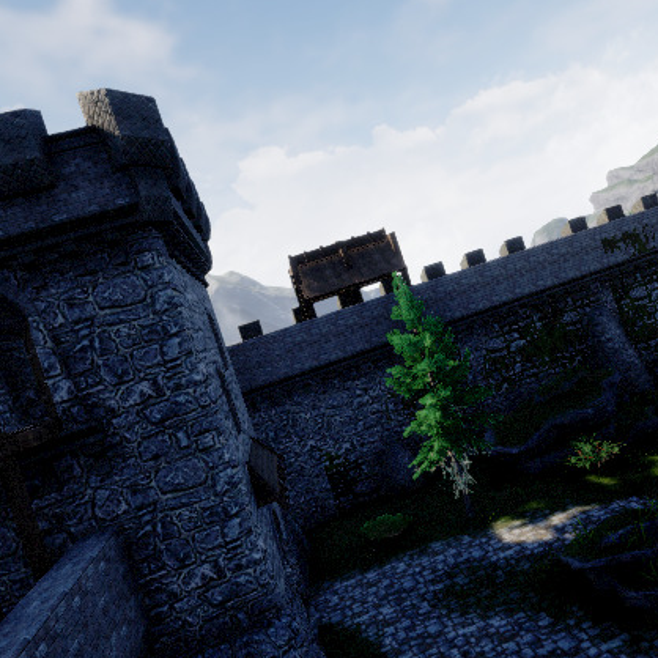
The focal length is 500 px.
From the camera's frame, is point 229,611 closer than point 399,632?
Yes

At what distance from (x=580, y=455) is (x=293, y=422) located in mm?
14234

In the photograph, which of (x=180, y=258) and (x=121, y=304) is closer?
(x=121, y=304)

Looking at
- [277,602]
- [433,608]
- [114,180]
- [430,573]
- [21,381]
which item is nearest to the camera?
[114,180]

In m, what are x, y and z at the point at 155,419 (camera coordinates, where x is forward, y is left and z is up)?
(13.18, 4.43, -2.31)

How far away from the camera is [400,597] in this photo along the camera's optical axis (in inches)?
690

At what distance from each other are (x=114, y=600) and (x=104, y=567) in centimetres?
73

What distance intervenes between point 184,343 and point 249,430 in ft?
27.5

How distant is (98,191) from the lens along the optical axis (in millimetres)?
12663

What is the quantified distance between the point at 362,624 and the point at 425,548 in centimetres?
439

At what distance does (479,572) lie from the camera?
1746cm

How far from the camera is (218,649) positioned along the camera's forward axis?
1303cm

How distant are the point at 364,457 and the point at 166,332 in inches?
692

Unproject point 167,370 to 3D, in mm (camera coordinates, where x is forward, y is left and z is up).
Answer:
(13246, 4141, -1069)

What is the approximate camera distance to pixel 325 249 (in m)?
29.8

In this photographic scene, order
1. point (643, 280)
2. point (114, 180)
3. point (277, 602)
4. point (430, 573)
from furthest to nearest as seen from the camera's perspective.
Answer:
1. point (643, 280)
2. point (430, 573)
3. point (277, 602)
4. point (114, 180)

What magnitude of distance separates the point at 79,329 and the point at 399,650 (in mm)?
12647

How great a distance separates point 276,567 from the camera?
1493 cm

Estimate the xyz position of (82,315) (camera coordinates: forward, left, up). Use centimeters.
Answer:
(1302, 619, 35)

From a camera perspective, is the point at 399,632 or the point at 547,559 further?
the point at 547,559

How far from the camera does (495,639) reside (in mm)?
13913

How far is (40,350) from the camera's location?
12704mm

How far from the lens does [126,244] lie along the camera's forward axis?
13180mm
